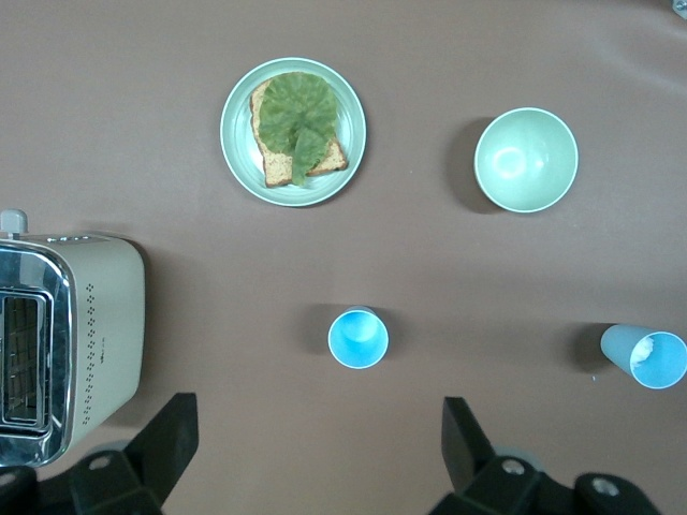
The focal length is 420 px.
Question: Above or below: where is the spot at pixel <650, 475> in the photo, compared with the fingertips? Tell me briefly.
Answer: In the photo, the spot at pixel <650, 475> is below the fingertips.

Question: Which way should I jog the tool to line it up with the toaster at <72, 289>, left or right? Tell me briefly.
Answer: The toaster at <72, 289> is positioned to the gripper's left.

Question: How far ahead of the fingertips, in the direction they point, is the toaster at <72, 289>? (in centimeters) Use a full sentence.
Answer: Looking down the gripper's axis, the fingertips are behind the toaster at <72, 289> by 27.7 centimeters.

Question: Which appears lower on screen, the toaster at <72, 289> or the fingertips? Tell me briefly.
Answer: The fingertips are lower in the picture.

